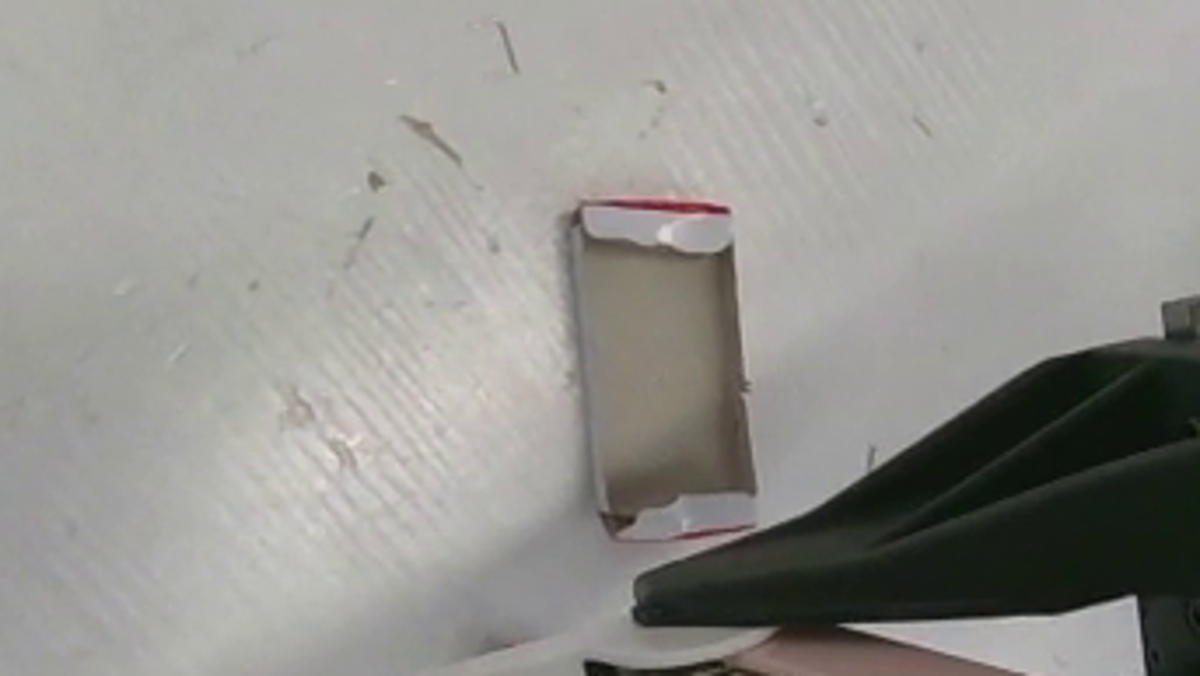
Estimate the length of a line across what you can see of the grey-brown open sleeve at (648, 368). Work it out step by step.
True size ≈ 4.0 cm
Edge pixels: (580, 375), (743, 359)
Apparent size = √((743 − 580)² + (375 − 359)²) = 164 px
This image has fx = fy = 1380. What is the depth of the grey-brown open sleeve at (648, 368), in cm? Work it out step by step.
Depth = focal length × true size ÷ apparent size = 1380 × 4.0 ÷ 164 = 33.7 cm
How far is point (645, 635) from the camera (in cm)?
20.2
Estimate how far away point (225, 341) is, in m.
0.290
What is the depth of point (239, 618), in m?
0.293
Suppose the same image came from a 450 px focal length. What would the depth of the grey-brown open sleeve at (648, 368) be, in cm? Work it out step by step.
Depth = focal length × true size ÷ apparent size = 450 × 4.0 ÷ 164 = 11.0 cm
